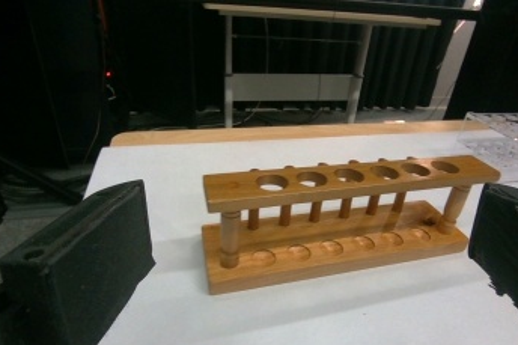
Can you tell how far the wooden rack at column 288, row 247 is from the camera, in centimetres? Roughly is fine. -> 28 centimetres
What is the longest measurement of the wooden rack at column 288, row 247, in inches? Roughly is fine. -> 9 inches
